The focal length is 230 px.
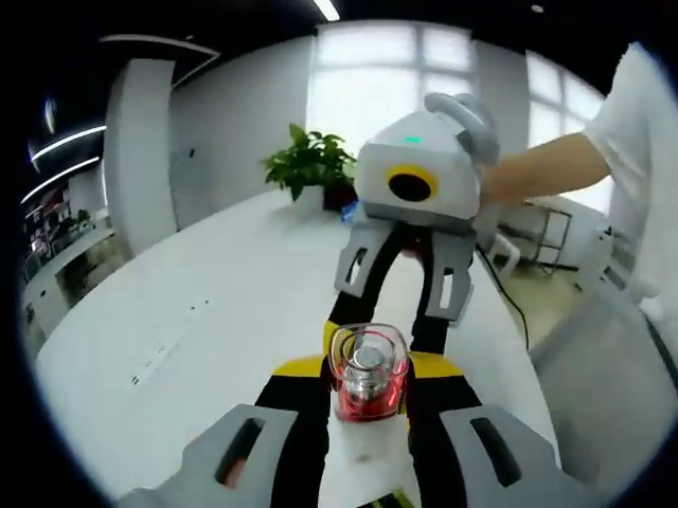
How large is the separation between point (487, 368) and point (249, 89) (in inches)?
116.40

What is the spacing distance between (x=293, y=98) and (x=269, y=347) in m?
2.44

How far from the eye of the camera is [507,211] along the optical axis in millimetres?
1880

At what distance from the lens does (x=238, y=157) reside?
2120mm

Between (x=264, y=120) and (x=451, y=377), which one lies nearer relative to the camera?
(x=451, y=377)

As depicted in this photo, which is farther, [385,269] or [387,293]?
[387,293]

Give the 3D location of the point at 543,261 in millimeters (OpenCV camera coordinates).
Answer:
(2217, 8, 2051)

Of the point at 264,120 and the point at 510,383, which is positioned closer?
the point at 510,383

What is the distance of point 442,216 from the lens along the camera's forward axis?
0.13m

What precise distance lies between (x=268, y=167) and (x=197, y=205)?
250.9cm

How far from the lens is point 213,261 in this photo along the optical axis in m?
0.53

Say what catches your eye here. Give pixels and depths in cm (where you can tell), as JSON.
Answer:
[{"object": "glossy clear-plastic jar", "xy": [368, 373]}, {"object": "white table", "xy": [191, 318], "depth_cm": 32.4}]

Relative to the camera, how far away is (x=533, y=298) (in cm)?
160.0

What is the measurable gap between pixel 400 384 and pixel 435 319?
48 mm

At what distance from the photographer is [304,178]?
0.74 m

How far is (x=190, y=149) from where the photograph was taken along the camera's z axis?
6.748ft

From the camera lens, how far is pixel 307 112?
1.89m

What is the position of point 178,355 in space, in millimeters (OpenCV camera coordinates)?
(-289, 149, 244)
